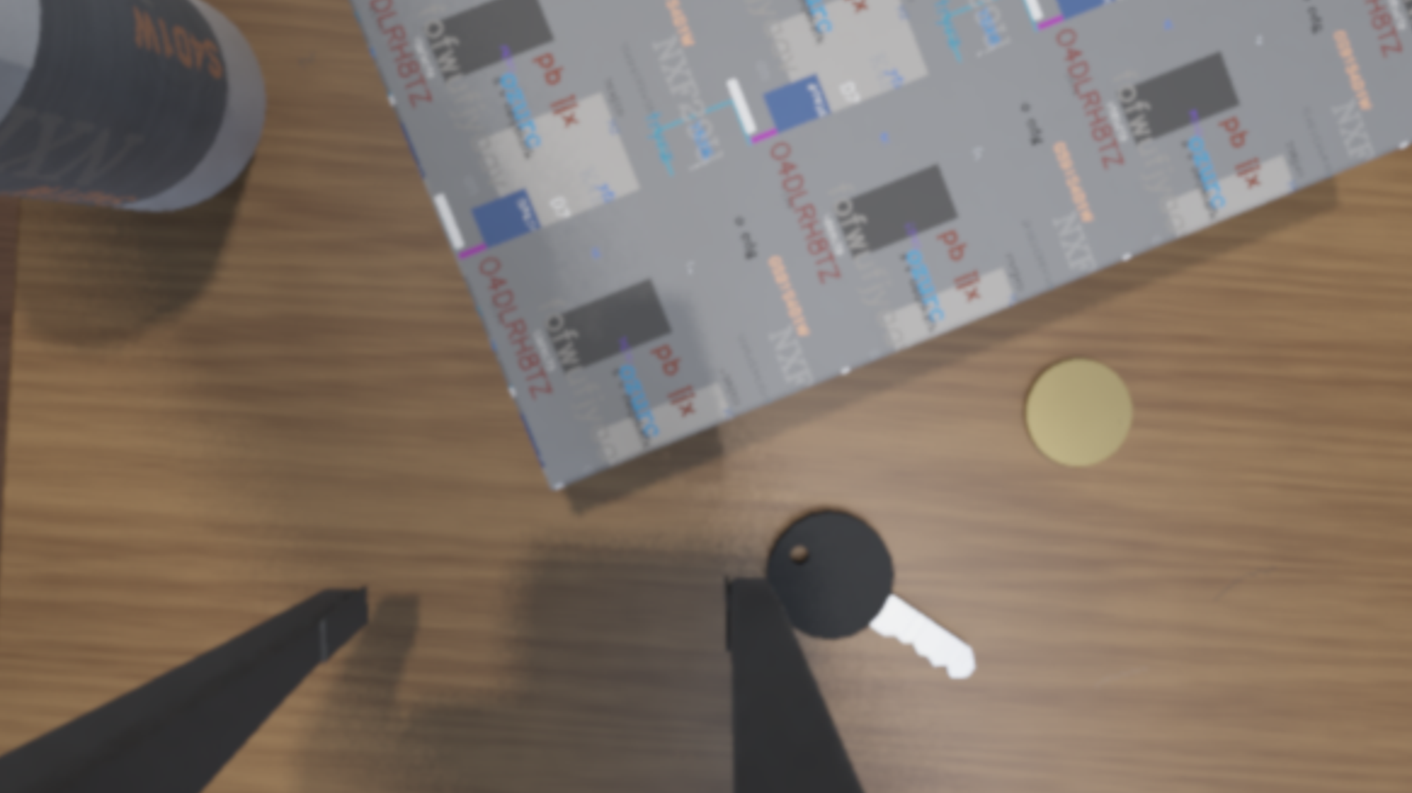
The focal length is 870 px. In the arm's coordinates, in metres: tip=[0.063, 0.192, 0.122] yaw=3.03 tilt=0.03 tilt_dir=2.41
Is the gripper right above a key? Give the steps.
Key: pixel (850, 588)
Spot straight below the gripper: (577, 535)
Offset right in the image ≈ 0.059 m
Offset up in the image ≈ -0.013 m
Image right, in the arm's axes = (cos(yaw), sin(yaw)) = (cos(3.03), sin(3.03)) = (-0.994, 0.111)
Image up, in the arm's axes = (-sin(yaw), cos(yaw)) = (-0.111, -0.994)
Move = offset right × image right + offset up × image up = 0.059 × (-0.994, 0.111) + (-0.013) × (-0.111, -0.994) = (-0.057, 0.019) m
New position = tip + move = (0.063, 0.192) + (-0.057, 0.019) = (0.006, 0.211) m
Length of the move = √((-0.057)² + 0.019²) = 0.060 m
Lined up (within 0.02 m)? 0.060 ≥ 0.02, so no
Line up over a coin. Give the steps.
Coin: pixel (1078, 411)
Spot straight below the gripper: (577, 535)
Offset right in the image ≈ 0.110 m
Offset up in the image ≈ 0.024 m
Image right, in the arm's axes = (cos(yaw), sin(yaw)) = (cos(3.03), sin(3.03)) = (-0.994, 0.111)
Image up, in the arm's axes = (-sin(yaw), cos(yaw)) = (-0.111, -0.994)
Move = offset right × image right + offset up × image up = 0.110 × (-0.994, 0.111) + 0.024 × (-0.111, -0.994) = (-0.112, -0.012) m
New position = tip + move = (0.063, 0.192) + (-0.112, -0.012) = (-0.049, 0.180) m
Length of the move = √((-0.112)² + (-0.012)²) = 0.113 m
Lined up already (within 0.02 m)? 0.113 ≥ 0.02, so no
